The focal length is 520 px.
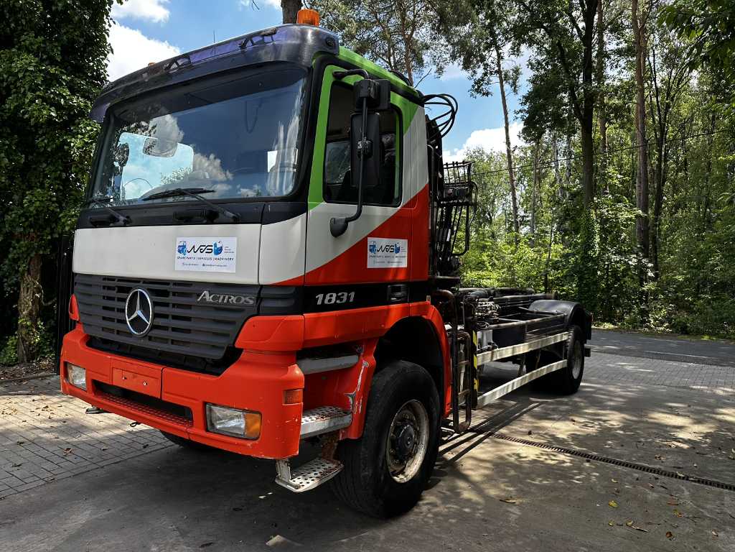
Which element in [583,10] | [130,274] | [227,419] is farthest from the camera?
[583,10]

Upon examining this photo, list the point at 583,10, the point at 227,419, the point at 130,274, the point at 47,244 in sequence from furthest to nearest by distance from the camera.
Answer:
1. the point at 583,10
2. the point at 47,244
3. the point at 130,274
4. the point at 227,419

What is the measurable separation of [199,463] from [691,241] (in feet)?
75.4

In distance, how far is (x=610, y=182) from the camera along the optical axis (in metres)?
19.7

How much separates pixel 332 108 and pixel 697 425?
5718mm

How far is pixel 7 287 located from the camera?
8344 millimetres

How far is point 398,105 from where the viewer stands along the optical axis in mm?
3826

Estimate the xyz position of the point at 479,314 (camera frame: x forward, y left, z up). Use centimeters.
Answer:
(611, -131, -45)

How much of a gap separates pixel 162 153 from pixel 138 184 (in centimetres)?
33

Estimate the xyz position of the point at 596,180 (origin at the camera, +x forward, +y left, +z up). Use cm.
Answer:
(2008, -878, 365)

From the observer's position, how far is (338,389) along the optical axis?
3.36 meters

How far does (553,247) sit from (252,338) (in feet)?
63.2

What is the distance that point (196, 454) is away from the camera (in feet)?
16.0

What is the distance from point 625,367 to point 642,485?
19.9 ft

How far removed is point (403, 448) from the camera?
3766mm

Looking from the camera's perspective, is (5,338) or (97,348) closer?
(97,348)

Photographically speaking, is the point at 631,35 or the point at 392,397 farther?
the point at 631,35

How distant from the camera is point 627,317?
17578 millimetres

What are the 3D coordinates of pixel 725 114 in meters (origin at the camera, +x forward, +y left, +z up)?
(8.41, -5.76, 2.59)

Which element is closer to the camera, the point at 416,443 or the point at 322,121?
the point at 322,121

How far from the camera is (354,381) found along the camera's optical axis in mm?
3340

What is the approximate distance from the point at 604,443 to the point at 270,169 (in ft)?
14.8

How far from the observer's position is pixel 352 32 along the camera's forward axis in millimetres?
20000
